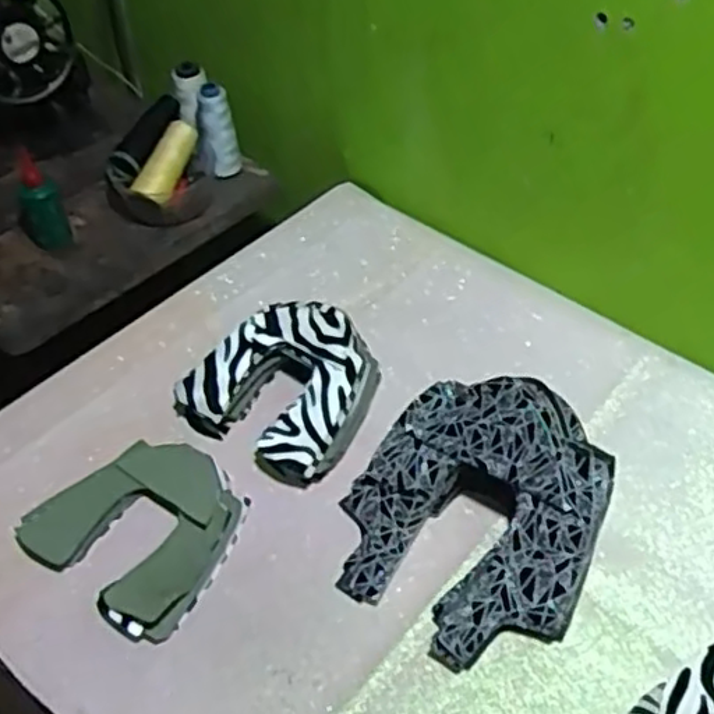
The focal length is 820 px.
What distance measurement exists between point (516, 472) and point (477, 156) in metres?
0.40

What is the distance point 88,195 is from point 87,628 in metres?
0.57

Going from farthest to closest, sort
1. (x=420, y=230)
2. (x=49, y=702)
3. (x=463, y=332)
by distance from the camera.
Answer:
(x=420, y=230) → (x=463, y=332) → (x=49, y=702)

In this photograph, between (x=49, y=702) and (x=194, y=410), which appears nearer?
(x=49, y=702)

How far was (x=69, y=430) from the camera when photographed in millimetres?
760

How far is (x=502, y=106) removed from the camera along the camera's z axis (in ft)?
2.68

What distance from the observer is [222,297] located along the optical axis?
34.77 inches

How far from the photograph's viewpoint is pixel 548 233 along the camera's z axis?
2.871ft

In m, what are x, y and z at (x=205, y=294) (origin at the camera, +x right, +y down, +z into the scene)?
(-0.161, -0.066, 0.886)

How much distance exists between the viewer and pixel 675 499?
0.69 m

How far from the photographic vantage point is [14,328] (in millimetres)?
865

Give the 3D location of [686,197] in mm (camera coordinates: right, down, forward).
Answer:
(284, -138, 699)

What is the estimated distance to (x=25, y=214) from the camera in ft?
3.12

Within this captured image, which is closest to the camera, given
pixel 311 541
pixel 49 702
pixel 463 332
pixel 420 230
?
pixel 49 702

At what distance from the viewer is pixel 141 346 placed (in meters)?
0.82

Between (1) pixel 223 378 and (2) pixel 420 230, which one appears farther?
(2) pixel 420 230

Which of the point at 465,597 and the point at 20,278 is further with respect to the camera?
the point at 20,278

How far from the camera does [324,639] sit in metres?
0.62

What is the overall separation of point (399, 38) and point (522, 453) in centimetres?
47.8

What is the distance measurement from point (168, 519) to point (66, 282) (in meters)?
0.34

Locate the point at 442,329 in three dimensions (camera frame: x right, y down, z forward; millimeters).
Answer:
(88, -28, 837)

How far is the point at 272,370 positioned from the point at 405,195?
33.3 centimetres

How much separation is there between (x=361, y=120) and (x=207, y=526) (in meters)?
0.53
